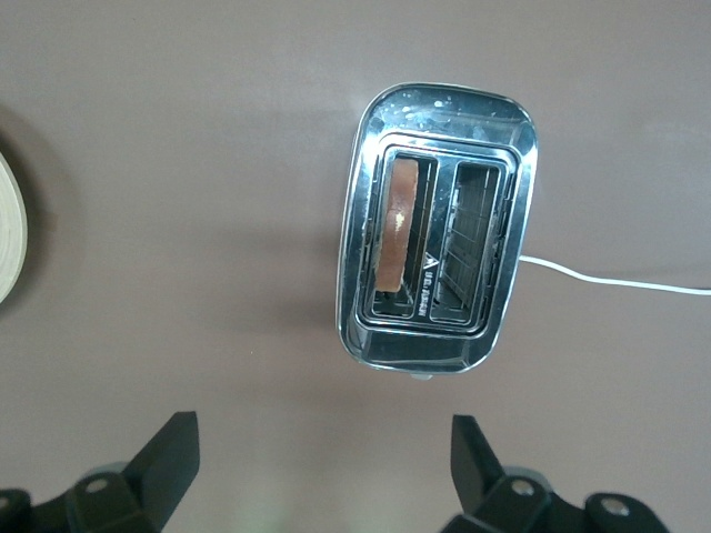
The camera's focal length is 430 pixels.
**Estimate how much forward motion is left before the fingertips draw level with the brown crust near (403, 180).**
6.4 in.

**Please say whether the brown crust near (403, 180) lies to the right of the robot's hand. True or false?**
True.

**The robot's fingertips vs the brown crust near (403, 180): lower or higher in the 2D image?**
Lower.

